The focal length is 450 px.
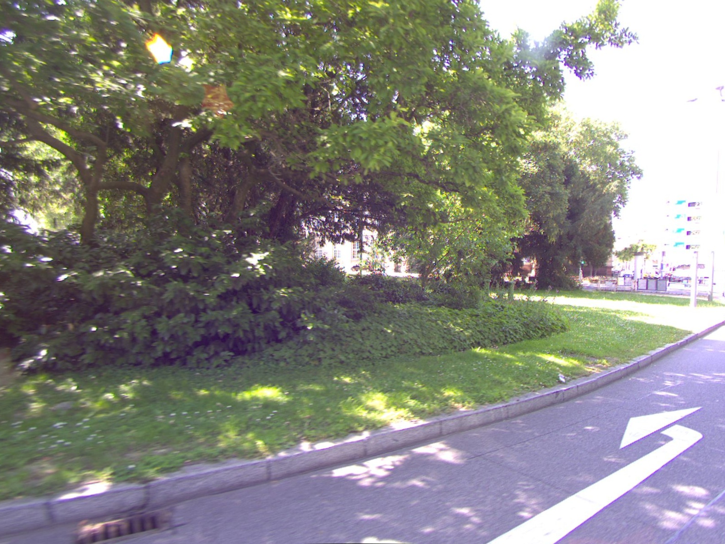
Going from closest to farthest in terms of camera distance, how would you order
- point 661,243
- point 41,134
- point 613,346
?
point 41,134 → point 613,346 → point 661,243

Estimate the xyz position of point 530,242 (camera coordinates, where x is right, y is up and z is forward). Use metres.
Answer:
(10.71, 1.78, 28.37)

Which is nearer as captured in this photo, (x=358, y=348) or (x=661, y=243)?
(x=358, y=348)

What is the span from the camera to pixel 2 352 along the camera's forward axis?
5.24 m

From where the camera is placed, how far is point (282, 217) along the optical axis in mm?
14033

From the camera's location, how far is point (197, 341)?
5.98 meters

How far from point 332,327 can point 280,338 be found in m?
0.74

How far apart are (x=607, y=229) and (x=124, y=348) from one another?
29930 millimetres

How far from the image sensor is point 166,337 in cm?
548

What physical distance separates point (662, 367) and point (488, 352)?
3.22 meters

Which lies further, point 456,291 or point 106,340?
point 456,291

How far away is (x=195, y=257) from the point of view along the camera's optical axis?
17.7 ft

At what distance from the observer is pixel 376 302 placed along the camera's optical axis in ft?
30.2

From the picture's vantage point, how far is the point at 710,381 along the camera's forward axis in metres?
6.59

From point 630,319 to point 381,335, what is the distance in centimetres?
945

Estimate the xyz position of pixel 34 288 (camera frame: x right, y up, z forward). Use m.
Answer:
(-4.65, -0.22, 6.33)

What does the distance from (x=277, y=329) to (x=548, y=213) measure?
72.9ft

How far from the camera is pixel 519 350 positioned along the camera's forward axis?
7.24 metres

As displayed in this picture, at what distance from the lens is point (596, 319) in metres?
12.0

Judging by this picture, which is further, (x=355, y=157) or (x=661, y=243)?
(x=661, y=243)

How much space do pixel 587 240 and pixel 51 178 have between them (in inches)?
1178

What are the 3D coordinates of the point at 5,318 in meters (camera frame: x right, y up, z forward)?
(-4.38, -0.55, 5.46)

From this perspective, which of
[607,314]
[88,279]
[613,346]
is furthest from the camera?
[607,314]
